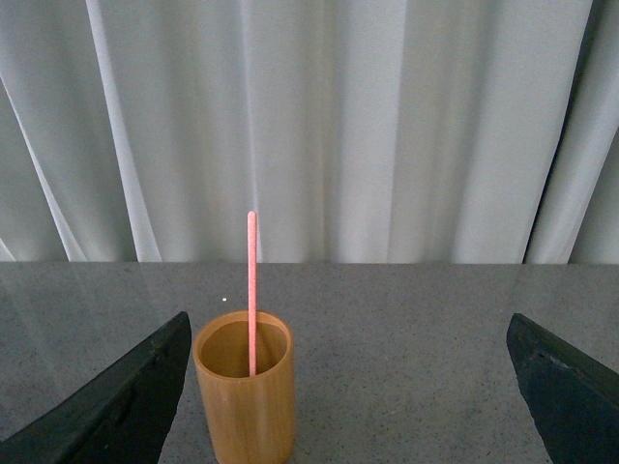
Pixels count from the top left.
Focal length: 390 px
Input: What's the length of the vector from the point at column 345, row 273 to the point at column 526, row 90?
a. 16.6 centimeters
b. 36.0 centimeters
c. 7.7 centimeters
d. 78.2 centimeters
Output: b
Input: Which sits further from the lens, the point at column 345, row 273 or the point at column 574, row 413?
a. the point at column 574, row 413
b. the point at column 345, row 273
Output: b
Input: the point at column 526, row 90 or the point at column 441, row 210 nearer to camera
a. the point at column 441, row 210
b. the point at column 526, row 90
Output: b
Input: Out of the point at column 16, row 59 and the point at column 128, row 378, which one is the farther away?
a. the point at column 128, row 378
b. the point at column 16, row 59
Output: b
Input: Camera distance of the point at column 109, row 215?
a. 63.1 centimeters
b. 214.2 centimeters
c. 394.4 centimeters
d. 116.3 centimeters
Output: a
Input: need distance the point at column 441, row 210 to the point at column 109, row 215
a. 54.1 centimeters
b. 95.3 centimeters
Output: a
